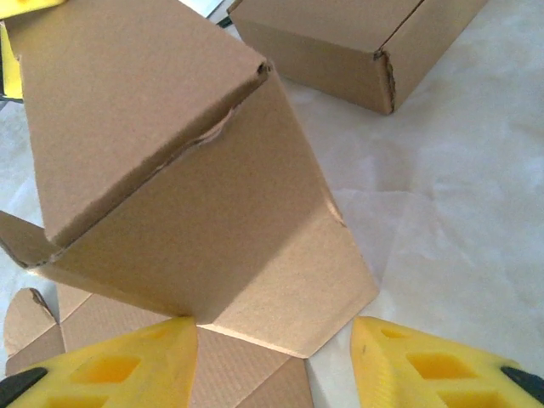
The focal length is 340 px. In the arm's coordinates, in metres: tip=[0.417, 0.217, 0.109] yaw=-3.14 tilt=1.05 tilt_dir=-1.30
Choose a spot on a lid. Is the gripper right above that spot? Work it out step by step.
Lid: pixel (127, 78)
Where the gripper would land: (351, 364)
Gap right in the picture ≈ -0.007 m
Gap up in the picture ≈ 0.042 m
Picture right, in the arm's axes = (cos(yaw), sin(yaw)) = (cos(-3.14), sin(-3.14)) = (-1.000, -0.002)
Picture up, in the arm's axes = (-sin(yaw), cos(yaw)) = (0.002, -1.000)
Move = gap right × picture right + gap up × picture up = -0.007 × (-1.000, -0.002) + 0.042 × (0.002, -1.000) = (0.007, -0.042) m
New position = tip + move = (0.417, 0.217) + (0.007, -0.042) = (0.424, 0.175) m
Length of the move = √(0.007² + (-0.042)²) = 0.043 m
Lined up (within 0.02 m)? 0.043 ≥ 0.02, so no
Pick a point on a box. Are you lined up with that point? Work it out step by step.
Box: pixel (188, 204)
Where the gripper would land: (351, 364)
Gap right in the picture ≈ 0.002 m
Gap up in the picture ≈ 0.016 m
Picture right, in the arm's axes = (cos(yaw), sin(yaw)) = (cos(-3.14), sin(-3.14)) = (-1.000, -0.002)
Picture up, in the arm's axes = (-sin(yaw), cos(yaw)) = (0.002, -1.000)
Move = gap right × picture right + gap up × picture up = 0.002 × (-1.000, -0.002) + 0.016 × (0.002, -1.000) = (-0.002, -0.016) m
New position = tip + move = (0.417, 0.217) + (-0.002, -0.016) = (0.415, 0.201) m
Length of the move = √((-0.002)² + (-0.016)²) = 0.016 m
Lined up (within 0.02 m)? 0.016 < 0.02, so yes
